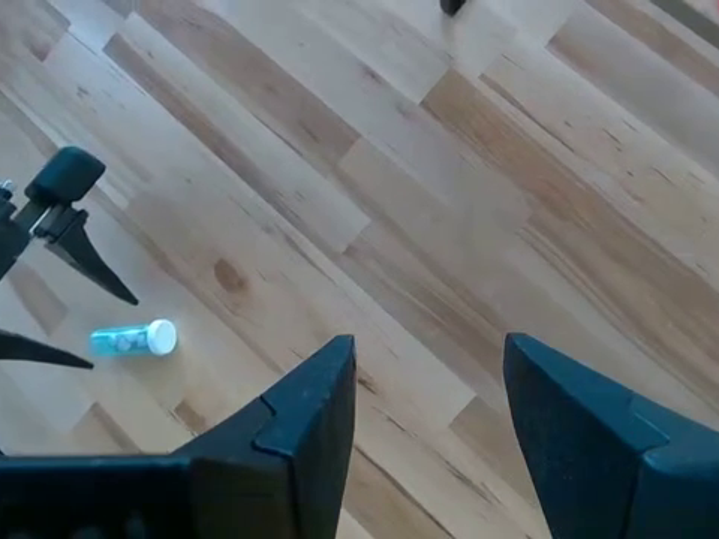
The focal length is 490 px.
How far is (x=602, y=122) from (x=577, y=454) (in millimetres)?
332

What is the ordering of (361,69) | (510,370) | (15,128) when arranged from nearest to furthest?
1. (510,370)
2. (361,69)
3. (15,128)

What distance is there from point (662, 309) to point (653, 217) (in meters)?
0.065

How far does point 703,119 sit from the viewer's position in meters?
0.327

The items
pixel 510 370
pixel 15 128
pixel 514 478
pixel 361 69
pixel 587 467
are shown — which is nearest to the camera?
pixel 587 467

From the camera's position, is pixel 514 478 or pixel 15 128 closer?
pixel 514 478

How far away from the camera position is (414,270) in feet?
1.190

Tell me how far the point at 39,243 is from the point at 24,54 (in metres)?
0.168

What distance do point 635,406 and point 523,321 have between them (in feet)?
0.948

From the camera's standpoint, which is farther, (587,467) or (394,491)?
(394,491)

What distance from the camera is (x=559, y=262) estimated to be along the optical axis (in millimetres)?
343

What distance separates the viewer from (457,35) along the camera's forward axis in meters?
0.362

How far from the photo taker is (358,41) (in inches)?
14.85

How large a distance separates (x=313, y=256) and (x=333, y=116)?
4.34 inches

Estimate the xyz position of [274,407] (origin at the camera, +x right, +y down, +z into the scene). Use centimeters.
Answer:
(-1.2, 2.0, 7.1)

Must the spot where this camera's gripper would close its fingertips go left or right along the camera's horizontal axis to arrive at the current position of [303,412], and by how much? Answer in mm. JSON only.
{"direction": "left", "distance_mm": 26}

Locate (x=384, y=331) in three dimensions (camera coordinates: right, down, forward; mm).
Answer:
(19, 47, 366)

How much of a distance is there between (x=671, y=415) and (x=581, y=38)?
1.172ft

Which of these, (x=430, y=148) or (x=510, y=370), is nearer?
(x=510, y=370)

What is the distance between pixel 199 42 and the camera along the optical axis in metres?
0.406

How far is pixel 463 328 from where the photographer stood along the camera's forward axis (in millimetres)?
354

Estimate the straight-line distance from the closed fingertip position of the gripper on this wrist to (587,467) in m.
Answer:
0.043

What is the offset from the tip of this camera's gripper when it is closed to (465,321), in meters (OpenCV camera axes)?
(0.060, 0.019, 0.246)

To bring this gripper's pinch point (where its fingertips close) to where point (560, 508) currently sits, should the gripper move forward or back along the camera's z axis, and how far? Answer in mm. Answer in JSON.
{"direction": "back", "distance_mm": 30}

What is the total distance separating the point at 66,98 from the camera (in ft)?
1.415

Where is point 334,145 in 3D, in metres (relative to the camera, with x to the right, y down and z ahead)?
(-0.018, -0.095, 0.378)

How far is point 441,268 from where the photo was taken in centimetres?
35.9
